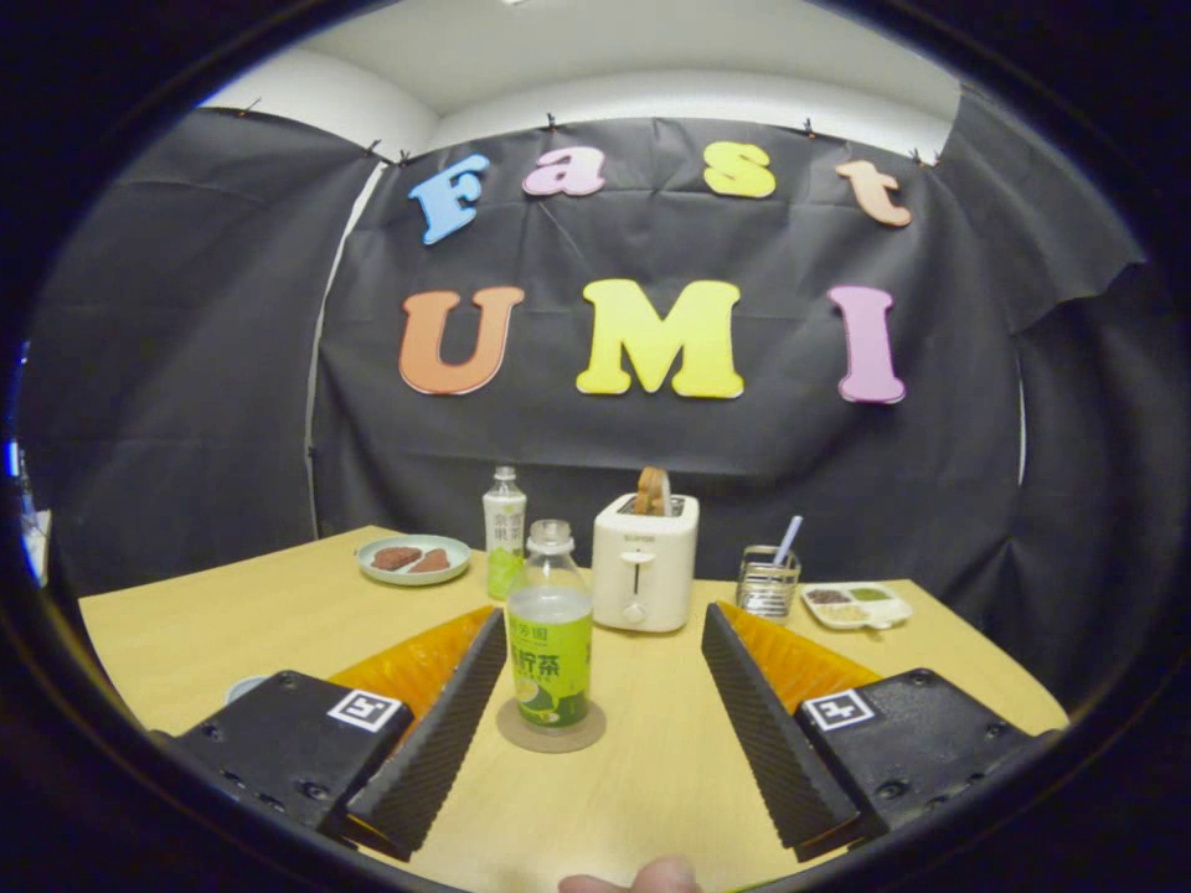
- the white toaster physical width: 0.124 m.
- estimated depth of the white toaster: 0.460 m.
